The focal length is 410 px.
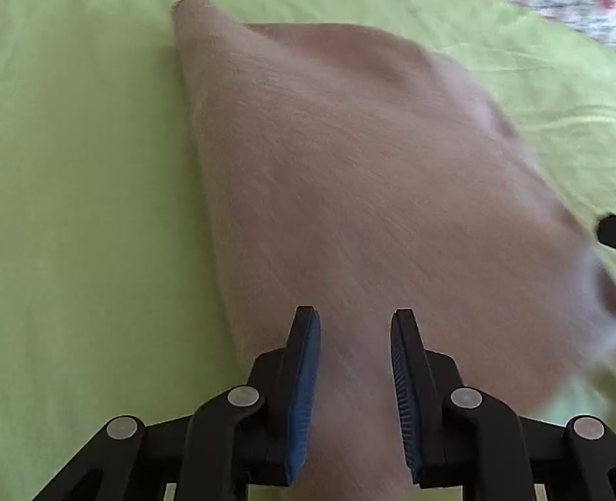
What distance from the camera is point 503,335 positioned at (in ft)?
0.540

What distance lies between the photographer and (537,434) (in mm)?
67

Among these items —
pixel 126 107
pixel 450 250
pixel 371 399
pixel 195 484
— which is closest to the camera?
pixel 195 484

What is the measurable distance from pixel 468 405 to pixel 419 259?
0.332ft

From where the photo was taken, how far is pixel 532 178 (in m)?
0.221

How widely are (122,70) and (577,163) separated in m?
0.419

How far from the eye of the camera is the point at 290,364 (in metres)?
0.092

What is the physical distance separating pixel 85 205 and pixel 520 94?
1.357 ft

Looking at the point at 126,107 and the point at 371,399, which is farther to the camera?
the point at 126,107

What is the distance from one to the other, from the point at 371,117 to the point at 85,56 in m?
0.220

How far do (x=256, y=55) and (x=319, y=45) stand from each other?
0.058 m

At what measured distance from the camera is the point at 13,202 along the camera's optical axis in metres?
0.182

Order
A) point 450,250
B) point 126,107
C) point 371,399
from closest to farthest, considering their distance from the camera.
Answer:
point 371,399 < point 450,250 < point 126,107

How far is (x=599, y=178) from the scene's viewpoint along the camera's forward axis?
337 millimetres

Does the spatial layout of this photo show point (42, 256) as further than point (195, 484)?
Yes

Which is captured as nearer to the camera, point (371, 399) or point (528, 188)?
point (371, 399)

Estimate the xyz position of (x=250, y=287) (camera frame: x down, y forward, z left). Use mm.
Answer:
(14, 148, 21)

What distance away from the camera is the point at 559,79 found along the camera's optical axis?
0.422 meters

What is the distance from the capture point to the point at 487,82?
35.9 centimetres

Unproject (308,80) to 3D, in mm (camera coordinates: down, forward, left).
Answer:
(-94, 211, 1)

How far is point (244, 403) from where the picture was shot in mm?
79

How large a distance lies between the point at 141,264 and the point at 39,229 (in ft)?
0.206

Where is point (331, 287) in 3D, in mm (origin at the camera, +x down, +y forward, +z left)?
(14, 153, -9)
